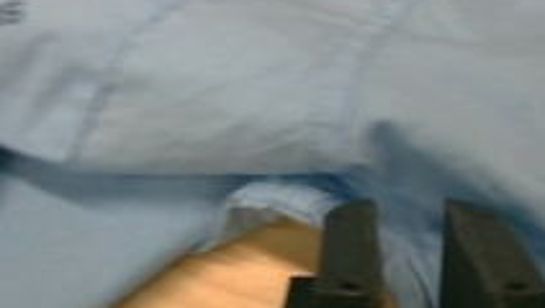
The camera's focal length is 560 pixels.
Operator: How much distance separates the camera from the surface at (109, 147) (mm)? Answer in JSON.
Robot: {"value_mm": 131}
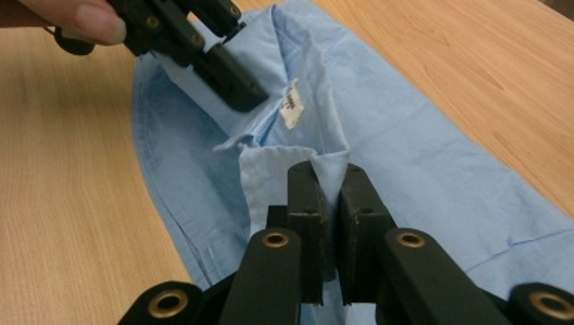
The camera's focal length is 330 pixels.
Operator: How much distance separates the camera from the surface at (343, 207) (mm)? Answer in JSON.
Robot: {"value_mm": 83}
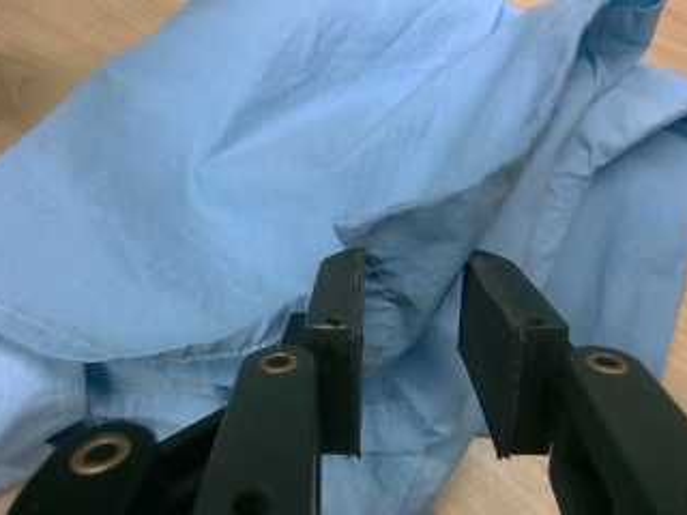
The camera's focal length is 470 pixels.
Operator: How much distance separates the camera from the surface at (183, 447) (mm)? Answer in JSON.
Robot: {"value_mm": 65}
